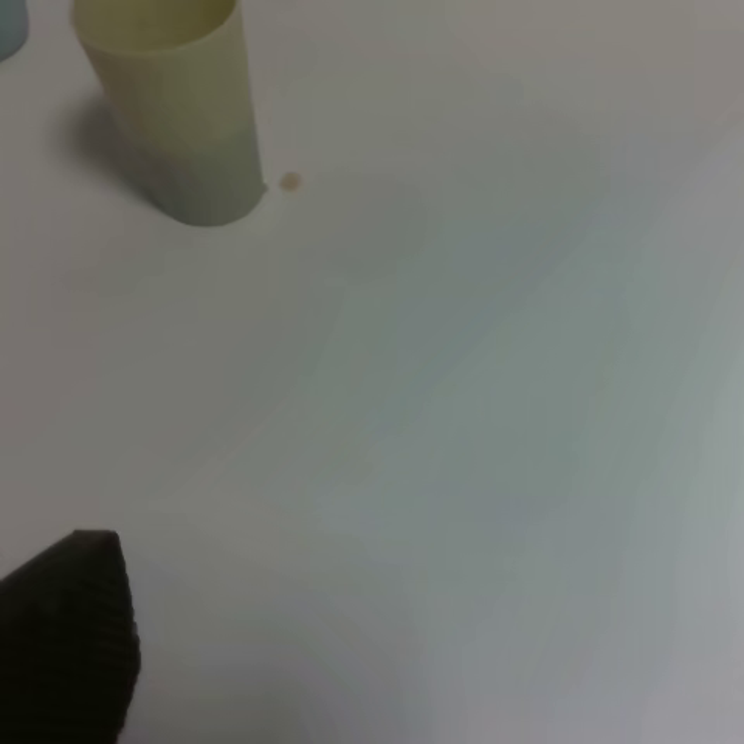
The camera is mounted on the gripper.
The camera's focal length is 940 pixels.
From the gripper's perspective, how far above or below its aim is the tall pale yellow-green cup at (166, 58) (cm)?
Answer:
up 4.3
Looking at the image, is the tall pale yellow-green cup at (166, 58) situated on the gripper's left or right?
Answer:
left
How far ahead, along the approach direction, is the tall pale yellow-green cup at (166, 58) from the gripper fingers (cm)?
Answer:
30.2
